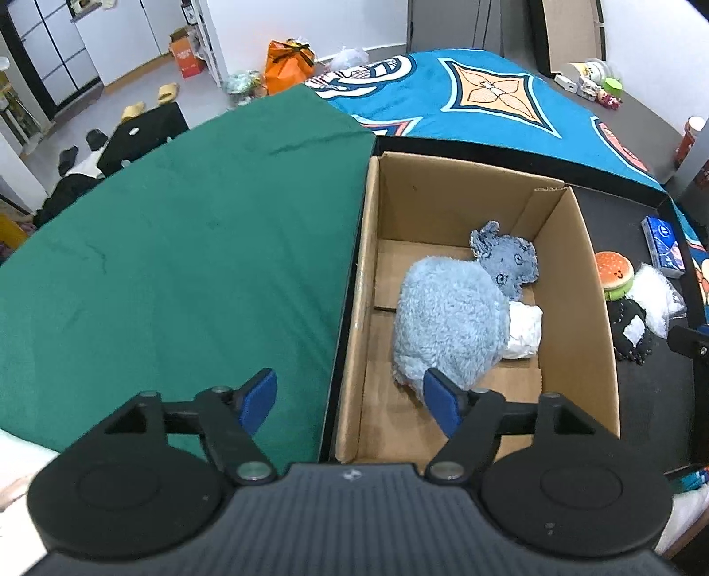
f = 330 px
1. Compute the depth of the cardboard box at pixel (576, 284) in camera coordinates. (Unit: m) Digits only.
0.19
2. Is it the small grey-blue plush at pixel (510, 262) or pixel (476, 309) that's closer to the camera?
pixel (476, 309)
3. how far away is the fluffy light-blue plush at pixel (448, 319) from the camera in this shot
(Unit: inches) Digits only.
7
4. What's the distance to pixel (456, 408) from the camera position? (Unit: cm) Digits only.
10
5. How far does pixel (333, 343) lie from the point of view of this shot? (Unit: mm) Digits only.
271
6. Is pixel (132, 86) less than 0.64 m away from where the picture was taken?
No
